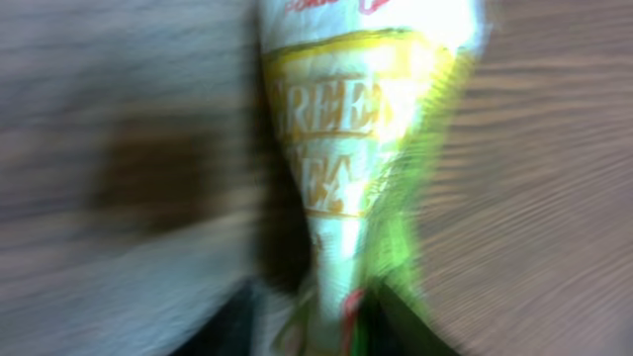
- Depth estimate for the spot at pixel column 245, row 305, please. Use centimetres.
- ~7.4 centimetres.
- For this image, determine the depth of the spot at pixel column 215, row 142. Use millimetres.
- ~115 millimetres.
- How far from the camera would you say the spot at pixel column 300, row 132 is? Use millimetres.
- ~96 millimetres.
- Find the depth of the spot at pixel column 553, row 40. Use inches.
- ~7.5 inches.
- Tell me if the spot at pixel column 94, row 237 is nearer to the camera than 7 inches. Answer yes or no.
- Yes.
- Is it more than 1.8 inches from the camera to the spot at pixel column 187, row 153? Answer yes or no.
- Yes.
